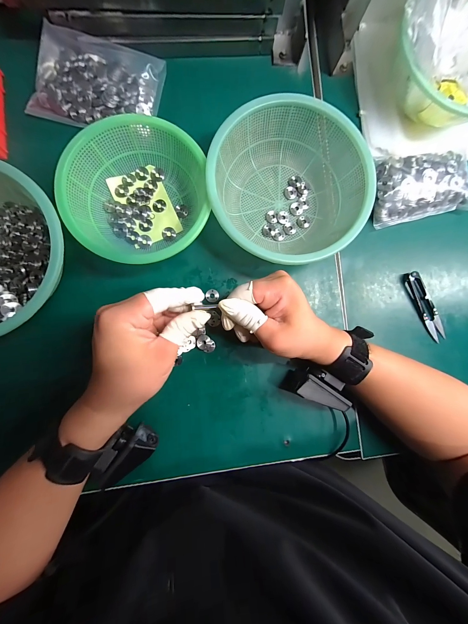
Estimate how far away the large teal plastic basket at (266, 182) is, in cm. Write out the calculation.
Edges: (205, 180), (376, 180)
Physical span ≈ 20.9 cm
Span in the image = 376 − 205 = 171 px
Focal length ≈ 240 px
Distance from the camera = focal length × physical span / span in the image = 240 × 20.9 / 171 = 29.3 cm
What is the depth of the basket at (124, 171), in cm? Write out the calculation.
Edges: (54, 191), (206, 191)
Physical span ≈ 17.8 cm
Span in the image = 206 − 54 = 152 px
Distance from the camera = focal length × physical span / span in the image = 240 × 17.8 / 152 = 28.1 cm
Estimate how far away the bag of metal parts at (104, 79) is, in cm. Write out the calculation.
Edges: (36, 66), (161, 96)
Physical span ≈ 16.5 cm
Span in the image = √((161 − 36)² + (96 − 66)²) = 129 px
Distance from the camera = focal length × physical span / span in the image = 240 × 16.5 / 129 = 30.7 cm
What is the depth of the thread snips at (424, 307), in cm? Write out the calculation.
Edges: (405, 273), (439, 342)
Physical span ≈ 10.7 cm
Span in the image = √((439 − 405)² + (342 − 273)²) = 77 px
Distance from the camera = focal length × physical span / span in the image = 240 × 10.7 / 77 = 33.4 cm
